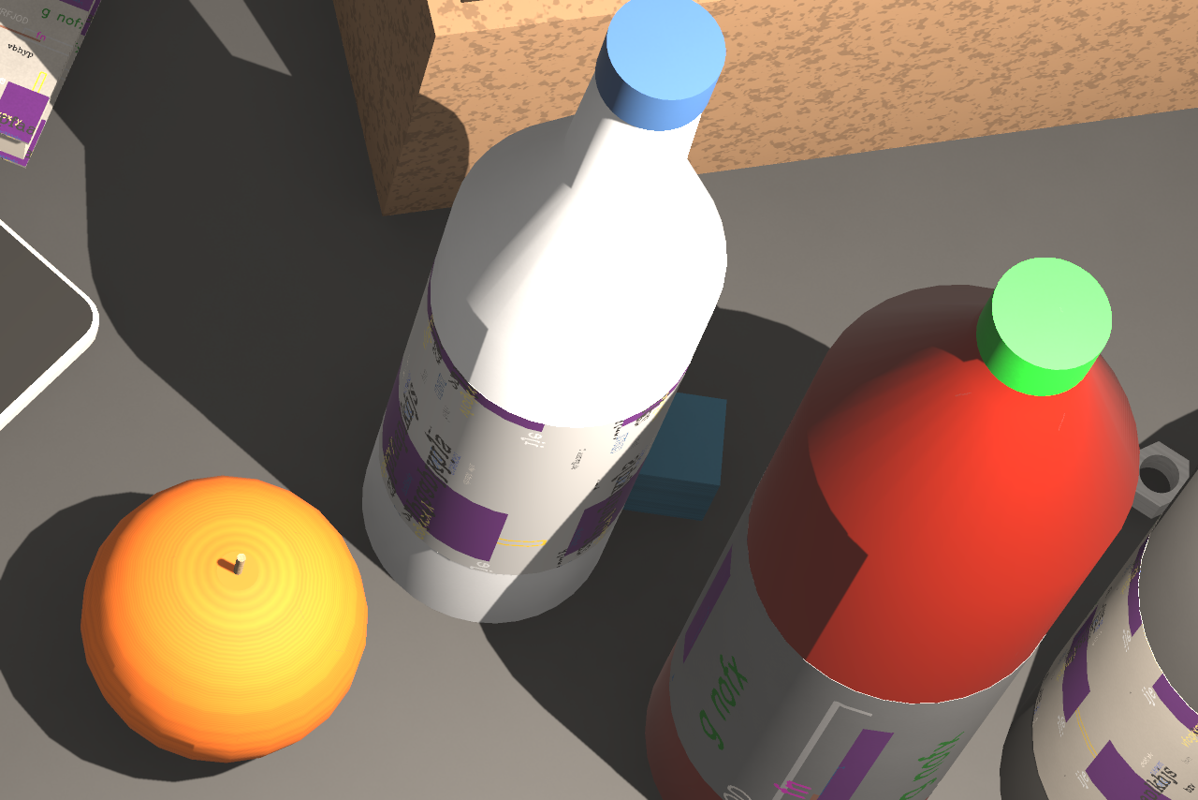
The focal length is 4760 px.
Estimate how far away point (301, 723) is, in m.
1.361
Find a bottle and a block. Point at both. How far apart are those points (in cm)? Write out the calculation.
Bottle: at (903, 546), depth ≈ 120.1 cm
Block: at (682, 460), depth ≈ 143.4 cm
Difference in the image plane ≈ 5.5 cm
Depth difference = 143.4 − 120.1 = 23.3 cm
Total distance = √(difference in the image plane² + depth difference²) = √(5.5² + 23.3²) = 23.9 cm
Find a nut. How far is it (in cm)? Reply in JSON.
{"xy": [1172, 471], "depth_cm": 148.7}
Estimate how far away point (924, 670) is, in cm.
125.4
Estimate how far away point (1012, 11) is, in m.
1.447
